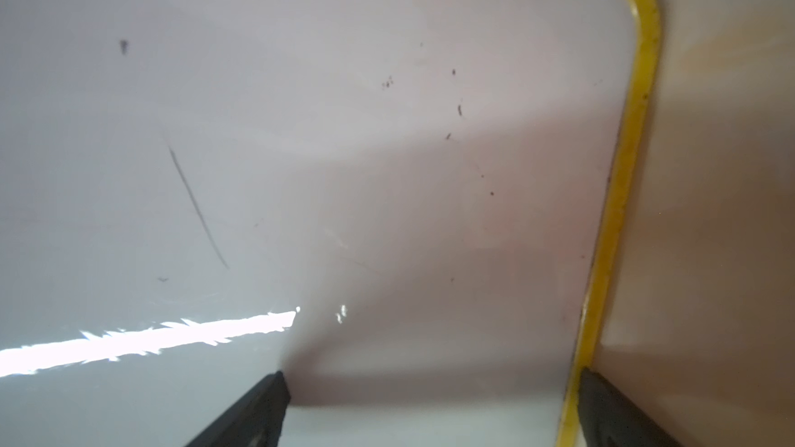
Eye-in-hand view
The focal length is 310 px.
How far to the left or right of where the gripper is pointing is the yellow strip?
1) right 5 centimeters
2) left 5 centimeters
1)
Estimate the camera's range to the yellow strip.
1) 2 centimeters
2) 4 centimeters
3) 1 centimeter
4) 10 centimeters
4)
